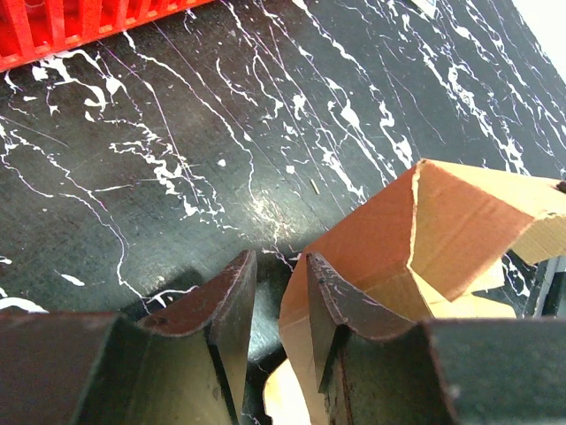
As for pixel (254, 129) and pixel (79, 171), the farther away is pixel (254, 129).
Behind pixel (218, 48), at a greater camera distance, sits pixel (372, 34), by 8.6 cm.
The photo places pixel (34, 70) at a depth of 17.5 cm.
